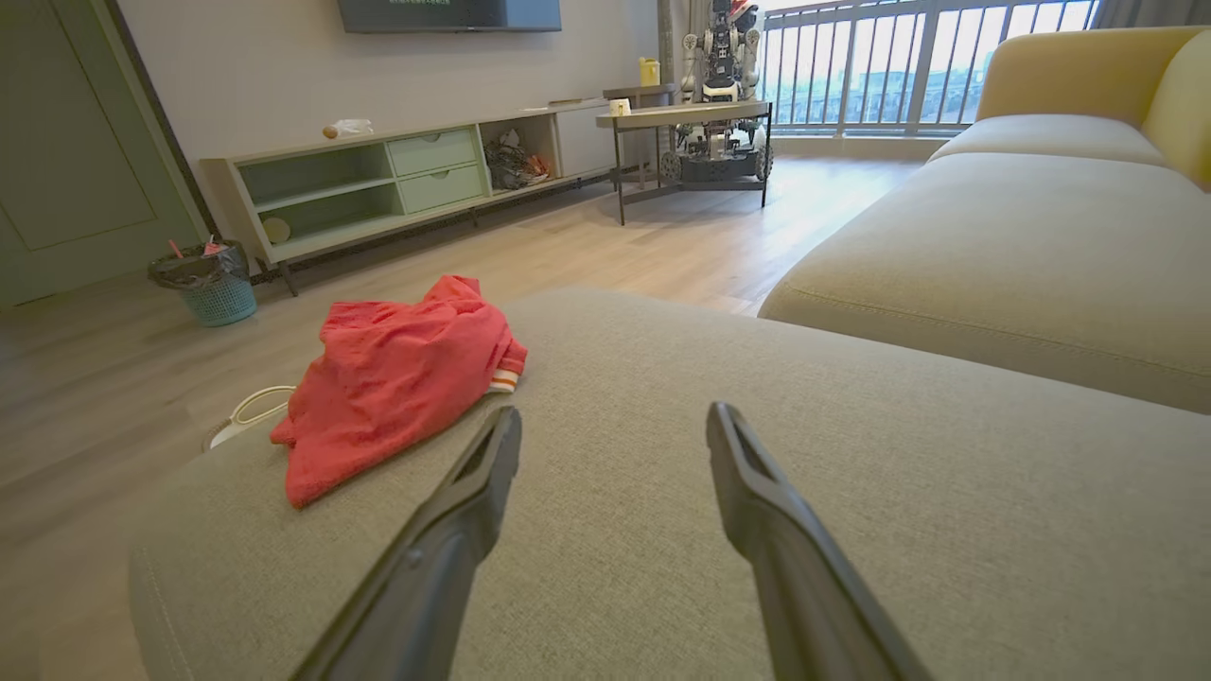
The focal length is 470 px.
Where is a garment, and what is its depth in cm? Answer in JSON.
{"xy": [413, 360], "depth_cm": 32.5}
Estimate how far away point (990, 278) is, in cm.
51.3
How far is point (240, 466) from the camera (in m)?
0.344
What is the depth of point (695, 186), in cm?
252.7
